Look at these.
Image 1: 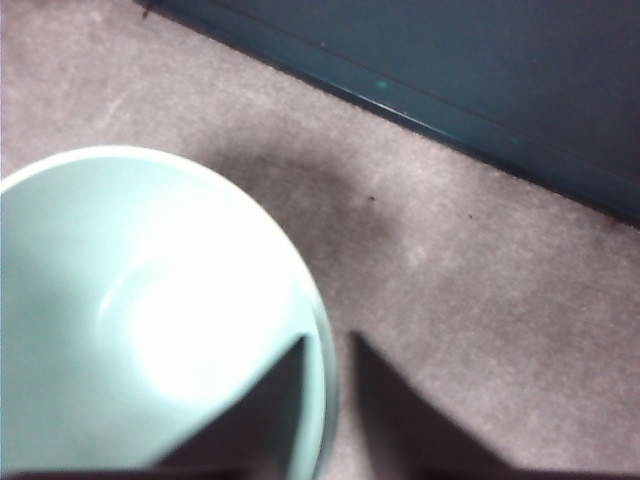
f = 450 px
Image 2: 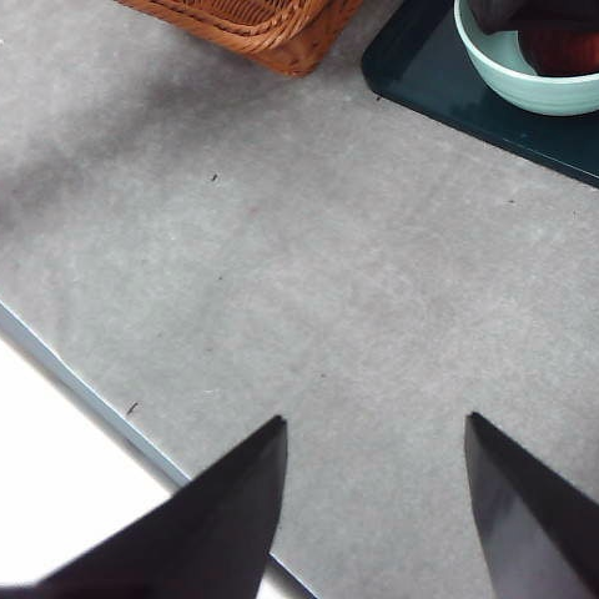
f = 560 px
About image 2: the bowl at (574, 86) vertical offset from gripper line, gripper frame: Up: 68mm
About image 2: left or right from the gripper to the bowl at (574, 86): Right
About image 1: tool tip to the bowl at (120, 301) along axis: 41mm
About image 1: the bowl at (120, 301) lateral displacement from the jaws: Left: 76mm
